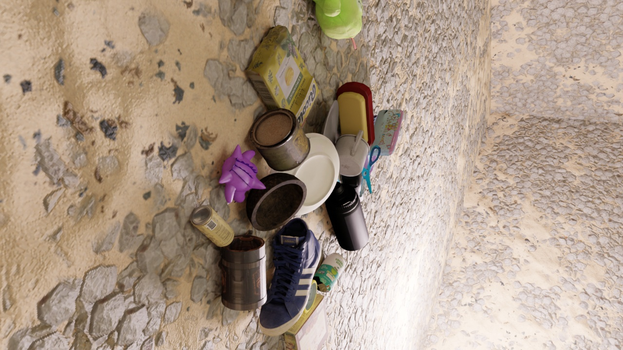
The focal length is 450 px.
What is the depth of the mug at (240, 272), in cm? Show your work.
Edge pixels: (242, 234), (244, 311)
Real size across the view ≈ 13.6 cm
Apparent size = √((244 - 242)² + (311 - 234)²) = 77 px
Distance from the camera = focal length × real size / apparent size = 450 × 13.6 / 77 = 79.5 cm
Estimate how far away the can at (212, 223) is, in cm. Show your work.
Edge pixels: (195, 208), (230, 243)
Real size across the view ≈ 8.0 cm
Apparent size = √((230 - 195)² + (243 - 208)²) = 49 px
Distance from the camera = focal length × real size / apparent size = 450 × 8.0 / 49 = 73.5 cm
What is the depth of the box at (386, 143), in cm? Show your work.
Edge pixels: (383, 109), (365, 174)
Real size across the view ≈ 18.5 cm
Apparent size = √((383 - 365)² + (174 - 109)²) = 67 px
Distance from the camera = focal length × real size / apparent size = 450 × 18.5 / 67 = 124.3 cm
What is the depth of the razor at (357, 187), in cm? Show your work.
Edge pixels: (361, 172), (361, 200)
Real size across the view ≈ 7.6 cm
Apparent size = 200 - 172 = 28 px
Distance from the camera = focal length × real size / apparent size = 450 × 7.6 / 28 = 122.1 cm
